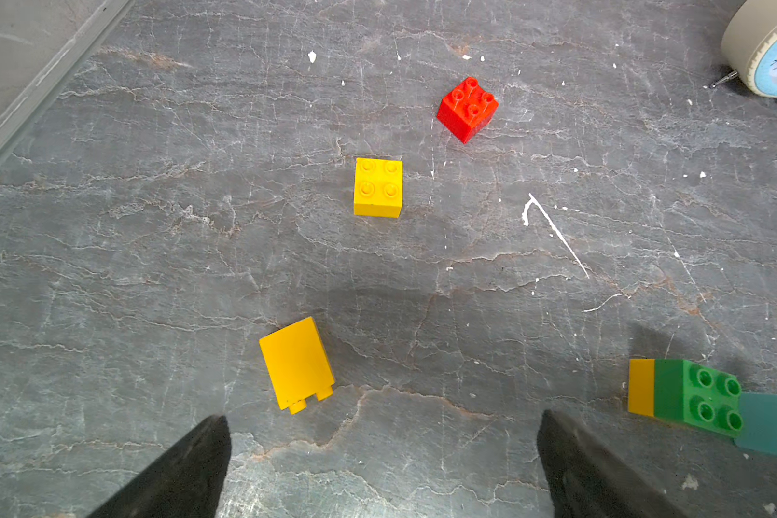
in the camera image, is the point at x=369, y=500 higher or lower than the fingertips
lower
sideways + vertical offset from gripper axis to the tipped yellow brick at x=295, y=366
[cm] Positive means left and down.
(5.0, 4.6)
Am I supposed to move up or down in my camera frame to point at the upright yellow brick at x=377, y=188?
up
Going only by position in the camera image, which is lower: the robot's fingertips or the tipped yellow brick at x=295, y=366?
the robot's fingertips
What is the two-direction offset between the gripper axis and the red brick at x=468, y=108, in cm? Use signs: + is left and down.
(-6.1, -7.0)
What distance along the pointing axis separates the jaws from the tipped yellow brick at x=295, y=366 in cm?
7.3
